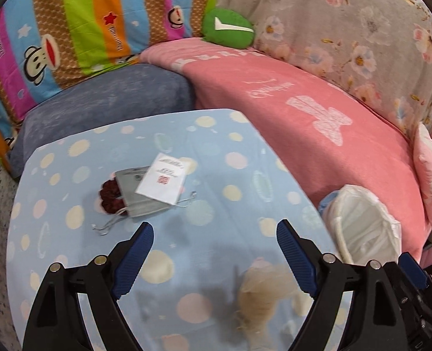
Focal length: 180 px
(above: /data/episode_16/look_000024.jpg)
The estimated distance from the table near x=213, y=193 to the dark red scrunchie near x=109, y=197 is eighteen centimetres.
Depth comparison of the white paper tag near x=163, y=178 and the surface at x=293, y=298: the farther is the white paper tag near x=163, y=178.
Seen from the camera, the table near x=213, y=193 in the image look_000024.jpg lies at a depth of thirty-two centimetres.
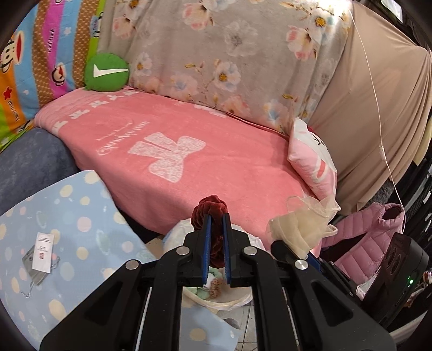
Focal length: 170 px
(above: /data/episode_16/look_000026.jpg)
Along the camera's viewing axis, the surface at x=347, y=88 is fifty-six centimetres out.
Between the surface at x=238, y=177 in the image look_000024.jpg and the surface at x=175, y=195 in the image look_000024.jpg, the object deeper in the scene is the surface at x=238, y=177 in the image look_000024.jpg.
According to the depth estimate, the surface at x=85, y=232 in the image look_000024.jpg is twenty-four centimetres from the camera.
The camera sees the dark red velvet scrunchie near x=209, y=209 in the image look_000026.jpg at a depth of thirteen centimetres.
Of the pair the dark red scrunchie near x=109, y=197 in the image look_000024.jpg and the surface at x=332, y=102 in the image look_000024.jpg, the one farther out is the surface at x=332, y=102 in the image look_000024.jpg.
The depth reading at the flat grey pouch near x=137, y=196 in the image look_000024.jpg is twenty-seven centimetres.
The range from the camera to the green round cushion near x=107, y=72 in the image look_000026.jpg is seventy-nine centimetres.
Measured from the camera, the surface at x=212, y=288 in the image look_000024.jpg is twenty-two centimetres away.
